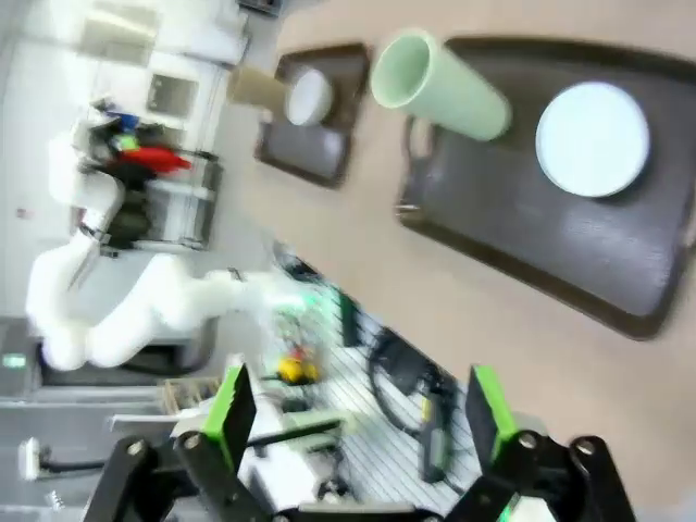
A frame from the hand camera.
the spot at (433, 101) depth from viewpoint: 36cm
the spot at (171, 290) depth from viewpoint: 83cm
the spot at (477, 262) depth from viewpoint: 48cm
